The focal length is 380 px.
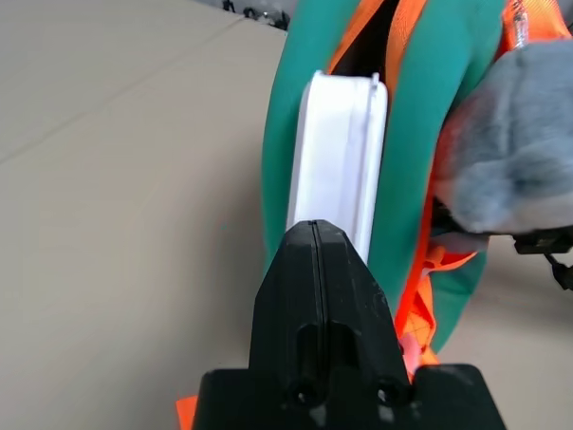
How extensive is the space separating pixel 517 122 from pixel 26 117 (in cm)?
43.7

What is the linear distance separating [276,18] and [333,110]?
2.207 meters

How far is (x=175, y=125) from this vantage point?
42.3 centimetres

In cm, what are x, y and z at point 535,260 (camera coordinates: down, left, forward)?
(4.8, -26.1, 38.9)

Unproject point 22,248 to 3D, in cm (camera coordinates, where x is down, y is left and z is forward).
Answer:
(2.5, 19.9, 27.9)

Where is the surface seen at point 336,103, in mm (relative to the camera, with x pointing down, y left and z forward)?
(-37, -17, 126)

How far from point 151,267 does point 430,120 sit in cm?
23.5

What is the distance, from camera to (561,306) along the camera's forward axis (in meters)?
0.351

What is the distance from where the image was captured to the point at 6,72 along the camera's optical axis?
1.407 ft

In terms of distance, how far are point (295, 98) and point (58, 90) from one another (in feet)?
1.279

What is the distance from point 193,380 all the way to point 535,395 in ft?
0.838

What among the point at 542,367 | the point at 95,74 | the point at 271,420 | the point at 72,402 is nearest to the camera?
the point at 271,420

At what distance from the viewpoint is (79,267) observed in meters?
0.278

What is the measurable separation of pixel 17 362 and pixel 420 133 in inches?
10.26

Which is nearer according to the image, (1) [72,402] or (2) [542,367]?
(1) [72,402]

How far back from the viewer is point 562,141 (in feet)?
0.384

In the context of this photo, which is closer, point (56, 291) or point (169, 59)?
point (56, 291)

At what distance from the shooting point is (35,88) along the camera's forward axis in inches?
16.48

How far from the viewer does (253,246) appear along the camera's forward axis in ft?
1.078

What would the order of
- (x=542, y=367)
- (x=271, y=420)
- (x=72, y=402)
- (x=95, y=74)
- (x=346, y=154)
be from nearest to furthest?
(x=271, y=420) < (x=346, y=154) < (x=72, y=402) < (x=542, y=367) < (x=95, y=74)

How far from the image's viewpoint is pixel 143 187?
34.8cm

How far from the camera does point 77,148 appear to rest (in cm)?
36.5

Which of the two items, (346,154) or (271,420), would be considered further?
(346,154)
